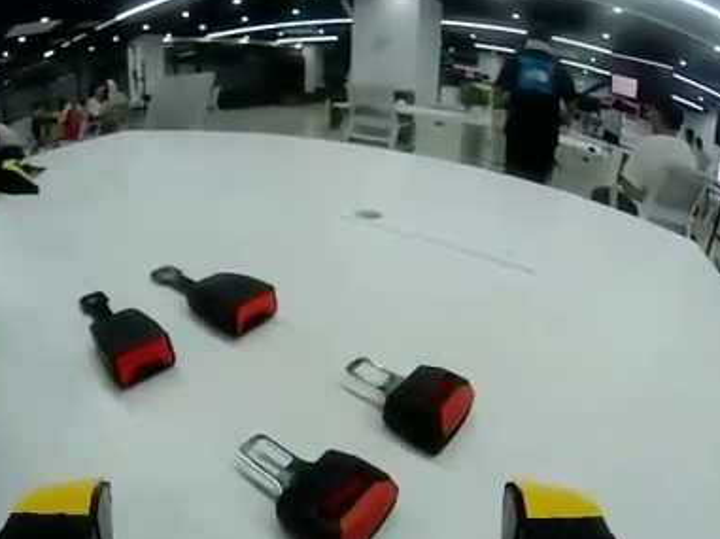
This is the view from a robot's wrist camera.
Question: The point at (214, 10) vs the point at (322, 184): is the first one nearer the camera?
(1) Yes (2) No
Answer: (2) No

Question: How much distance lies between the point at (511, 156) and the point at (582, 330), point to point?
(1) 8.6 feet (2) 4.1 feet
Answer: (1) 8.6 feet

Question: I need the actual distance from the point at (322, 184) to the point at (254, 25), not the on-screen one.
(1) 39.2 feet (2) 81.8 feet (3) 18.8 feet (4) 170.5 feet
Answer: (3) 18.8 feet

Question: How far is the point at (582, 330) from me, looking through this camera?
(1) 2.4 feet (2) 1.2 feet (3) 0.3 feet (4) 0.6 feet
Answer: (2) 1.2 feet

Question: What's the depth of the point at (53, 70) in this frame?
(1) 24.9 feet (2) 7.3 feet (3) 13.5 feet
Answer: (3) 13.5 feet

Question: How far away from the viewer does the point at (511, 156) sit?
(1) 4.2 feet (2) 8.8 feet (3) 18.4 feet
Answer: (2) 8.8 feet

